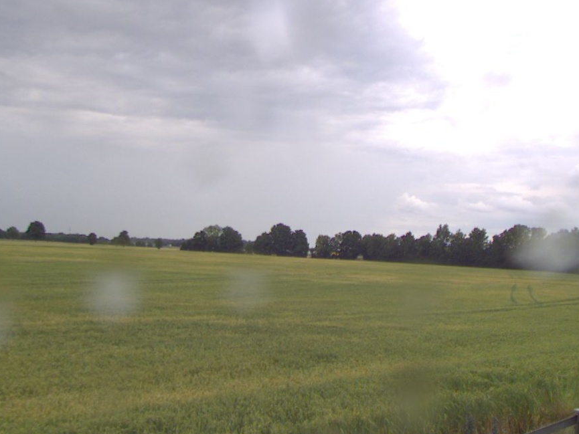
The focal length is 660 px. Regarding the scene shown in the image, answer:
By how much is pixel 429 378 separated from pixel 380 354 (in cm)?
410

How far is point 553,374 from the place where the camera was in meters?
14.1

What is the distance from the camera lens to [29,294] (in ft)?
98.1

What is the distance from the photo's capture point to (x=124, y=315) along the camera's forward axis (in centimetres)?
2308

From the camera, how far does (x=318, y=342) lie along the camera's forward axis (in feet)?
59.0

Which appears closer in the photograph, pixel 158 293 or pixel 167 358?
pixel 167 358

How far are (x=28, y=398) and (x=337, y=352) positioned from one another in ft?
26.5

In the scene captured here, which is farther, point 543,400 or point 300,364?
point 300,364

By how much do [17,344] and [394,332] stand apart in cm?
1173

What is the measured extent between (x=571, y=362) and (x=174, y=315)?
13837 millimetres

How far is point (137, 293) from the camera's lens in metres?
35.4

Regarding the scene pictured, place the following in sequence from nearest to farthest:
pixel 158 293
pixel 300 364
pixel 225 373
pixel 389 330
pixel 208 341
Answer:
pixel 225 373, pixel 300 364, pixel 208 341, pixel 389 330, pixel 158 293

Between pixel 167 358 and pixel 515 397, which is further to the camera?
pixel 167 358

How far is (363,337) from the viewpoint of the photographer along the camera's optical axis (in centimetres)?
2009

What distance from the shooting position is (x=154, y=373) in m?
12.4

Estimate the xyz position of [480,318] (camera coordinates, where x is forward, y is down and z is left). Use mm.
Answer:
(29948, 4461, -8657)

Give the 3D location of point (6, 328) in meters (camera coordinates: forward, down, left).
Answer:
(17.59, 2.90, 7.62)

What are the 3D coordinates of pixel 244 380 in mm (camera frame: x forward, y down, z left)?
(12321, 2962, 842)

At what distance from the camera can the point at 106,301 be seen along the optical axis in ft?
96.5

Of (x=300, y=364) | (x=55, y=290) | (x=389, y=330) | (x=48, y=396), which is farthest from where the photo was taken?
(x=55, y=290)

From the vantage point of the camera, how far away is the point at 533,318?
1229 inches

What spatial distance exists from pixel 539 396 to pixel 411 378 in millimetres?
2240

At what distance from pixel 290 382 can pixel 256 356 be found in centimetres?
342
